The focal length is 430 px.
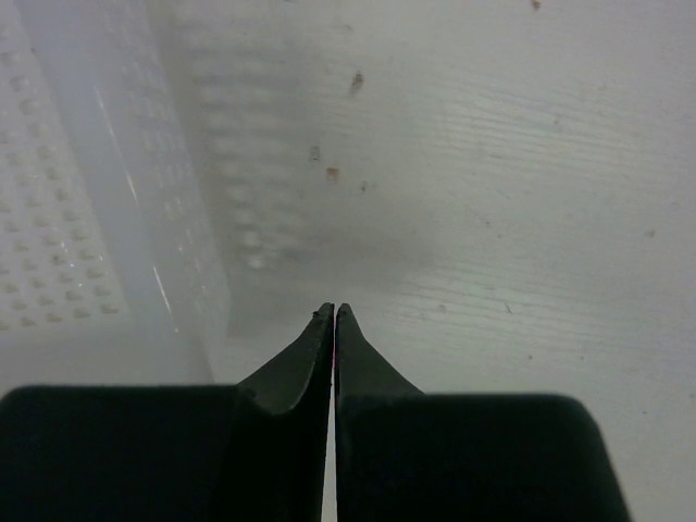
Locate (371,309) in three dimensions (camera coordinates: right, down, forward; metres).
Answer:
(0.007, 0.020, 0.194)

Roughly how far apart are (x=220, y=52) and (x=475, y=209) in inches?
4.75

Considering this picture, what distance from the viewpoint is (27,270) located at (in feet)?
0.67

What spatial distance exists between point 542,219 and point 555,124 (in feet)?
0.12

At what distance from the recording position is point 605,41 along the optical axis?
0.15 m

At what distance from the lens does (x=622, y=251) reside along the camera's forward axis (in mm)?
174

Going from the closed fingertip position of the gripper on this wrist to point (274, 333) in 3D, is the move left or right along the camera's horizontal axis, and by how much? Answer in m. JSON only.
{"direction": "left", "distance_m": 0.030}

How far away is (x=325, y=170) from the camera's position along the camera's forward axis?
0.581 feet

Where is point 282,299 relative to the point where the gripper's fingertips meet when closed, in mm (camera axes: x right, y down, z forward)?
(-26, -8, 49)

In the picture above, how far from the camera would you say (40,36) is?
6.71 inches

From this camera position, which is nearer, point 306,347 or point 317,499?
point 317,499

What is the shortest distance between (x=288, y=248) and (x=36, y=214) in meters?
0.12

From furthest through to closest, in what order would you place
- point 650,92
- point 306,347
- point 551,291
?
1. point 551,291
2. point 650,92
3. point 306,347

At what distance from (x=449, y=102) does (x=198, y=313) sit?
5.74 inches

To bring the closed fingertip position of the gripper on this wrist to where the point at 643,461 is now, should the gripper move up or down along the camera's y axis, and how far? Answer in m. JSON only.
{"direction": "down", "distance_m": 0.071}

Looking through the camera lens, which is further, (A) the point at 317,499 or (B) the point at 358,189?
(B) the point at 358,189

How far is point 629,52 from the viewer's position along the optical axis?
152 millimetres

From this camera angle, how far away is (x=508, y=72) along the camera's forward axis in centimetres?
15.8

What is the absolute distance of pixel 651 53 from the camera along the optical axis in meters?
0.15

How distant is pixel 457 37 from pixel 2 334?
0.26 m

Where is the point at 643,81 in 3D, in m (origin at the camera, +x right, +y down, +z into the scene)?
(0.106, -0.068, 0.155)

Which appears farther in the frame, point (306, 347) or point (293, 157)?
point (293, 157)

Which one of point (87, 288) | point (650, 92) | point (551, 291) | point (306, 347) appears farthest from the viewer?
point (87, 288)

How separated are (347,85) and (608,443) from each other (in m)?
0.20

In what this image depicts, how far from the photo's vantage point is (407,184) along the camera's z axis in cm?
17.5

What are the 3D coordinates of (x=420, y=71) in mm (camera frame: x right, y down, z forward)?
(25, -74, 162)

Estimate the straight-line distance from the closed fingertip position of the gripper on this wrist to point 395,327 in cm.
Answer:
5.5
